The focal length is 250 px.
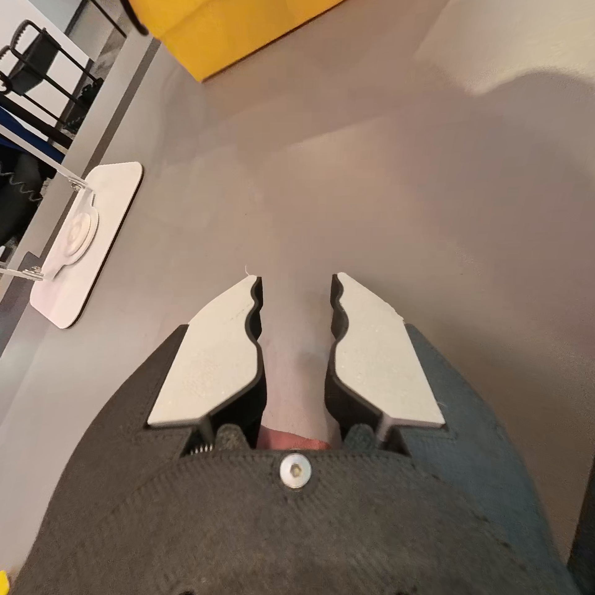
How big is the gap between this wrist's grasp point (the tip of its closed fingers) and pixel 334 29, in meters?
0.242

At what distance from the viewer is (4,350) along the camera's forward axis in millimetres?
366

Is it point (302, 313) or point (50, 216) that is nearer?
point (302, 313)

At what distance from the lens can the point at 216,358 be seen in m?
0.078

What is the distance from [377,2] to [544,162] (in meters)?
0.202

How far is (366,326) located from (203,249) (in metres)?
0.177

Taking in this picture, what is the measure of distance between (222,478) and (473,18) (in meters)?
0.273

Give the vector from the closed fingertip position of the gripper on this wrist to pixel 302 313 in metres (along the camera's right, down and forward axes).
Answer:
(0.003, 0.021, 0.017)

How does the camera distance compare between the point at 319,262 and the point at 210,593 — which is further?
the point at 319,262

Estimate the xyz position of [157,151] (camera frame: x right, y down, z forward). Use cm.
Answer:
(-17.6, -18.3, 31.4)

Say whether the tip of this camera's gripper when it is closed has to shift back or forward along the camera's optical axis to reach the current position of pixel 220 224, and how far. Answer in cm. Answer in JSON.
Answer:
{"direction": "forward", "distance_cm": 7.7}

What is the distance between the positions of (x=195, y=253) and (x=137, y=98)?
0.363 m

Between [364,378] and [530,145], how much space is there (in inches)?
5.91

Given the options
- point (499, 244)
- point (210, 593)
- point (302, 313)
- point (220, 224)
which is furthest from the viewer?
point (220, 224)

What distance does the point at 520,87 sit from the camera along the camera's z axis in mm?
135

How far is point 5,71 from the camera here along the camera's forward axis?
1452 mm

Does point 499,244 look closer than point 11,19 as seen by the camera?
Yes

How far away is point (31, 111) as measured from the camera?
2.826m

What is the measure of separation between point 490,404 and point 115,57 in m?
4.715

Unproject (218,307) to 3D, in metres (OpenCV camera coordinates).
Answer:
(-0.032, 0.004, 0.100)

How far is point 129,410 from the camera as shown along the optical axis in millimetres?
64

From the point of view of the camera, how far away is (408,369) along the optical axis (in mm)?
74

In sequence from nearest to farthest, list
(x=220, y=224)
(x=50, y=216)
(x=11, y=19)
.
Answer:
(x=220, y=224)
(x=50, y=216)
(x=11, y=19)

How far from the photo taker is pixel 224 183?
0.233 m

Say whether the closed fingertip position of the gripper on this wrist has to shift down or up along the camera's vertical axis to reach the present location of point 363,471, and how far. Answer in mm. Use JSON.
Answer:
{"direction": "down", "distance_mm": 45}

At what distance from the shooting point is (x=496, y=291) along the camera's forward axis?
0.381 feet

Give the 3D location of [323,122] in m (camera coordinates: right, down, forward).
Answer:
(0.020, -0.137, 0.196)
